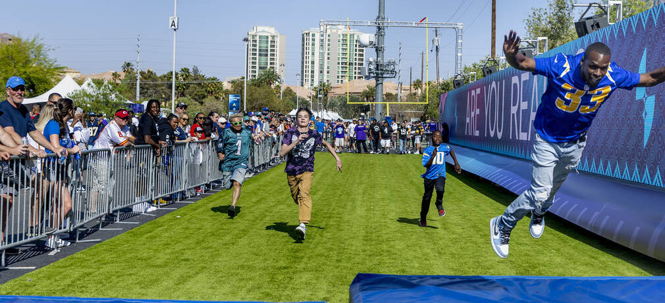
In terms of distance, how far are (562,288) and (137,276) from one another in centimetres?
440

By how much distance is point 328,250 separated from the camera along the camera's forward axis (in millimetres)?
7937

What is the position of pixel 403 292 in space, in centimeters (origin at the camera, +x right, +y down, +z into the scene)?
(53, 104, 423)

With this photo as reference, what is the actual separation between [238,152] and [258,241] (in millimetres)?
2805

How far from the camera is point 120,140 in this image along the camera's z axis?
1006cm

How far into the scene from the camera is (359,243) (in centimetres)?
850

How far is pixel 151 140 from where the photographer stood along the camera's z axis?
10.8 metres

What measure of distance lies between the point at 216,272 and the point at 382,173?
48.1 ft

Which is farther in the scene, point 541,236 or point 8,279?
point 541,236

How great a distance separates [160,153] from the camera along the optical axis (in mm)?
11311

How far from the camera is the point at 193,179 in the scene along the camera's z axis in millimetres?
13476

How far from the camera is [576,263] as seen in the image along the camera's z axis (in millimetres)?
7400

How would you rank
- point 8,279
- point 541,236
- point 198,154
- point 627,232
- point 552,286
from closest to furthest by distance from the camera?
1. point 552,286
2. point 8,279
3. point 627,232
4. point 541,236
5. point 198,154

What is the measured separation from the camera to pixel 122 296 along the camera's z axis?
5580 mm

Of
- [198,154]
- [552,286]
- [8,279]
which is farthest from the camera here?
[198,154]

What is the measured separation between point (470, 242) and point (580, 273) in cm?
199

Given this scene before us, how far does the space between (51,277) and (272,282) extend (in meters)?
2.42

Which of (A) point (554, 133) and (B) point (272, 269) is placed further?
(B) point (272, 269)

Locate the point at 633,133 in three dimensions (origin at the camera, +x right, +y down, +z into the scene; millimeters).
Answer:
(4462, -272, 8626)

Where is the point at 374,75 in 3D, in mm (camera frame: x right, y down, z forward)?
(3111, -5641, 43006)

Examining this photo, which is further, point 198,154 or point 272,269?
point 198,154

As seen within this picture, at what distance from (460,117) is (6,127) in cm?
1965

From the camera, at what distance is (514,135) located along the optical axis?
1492 centimetres
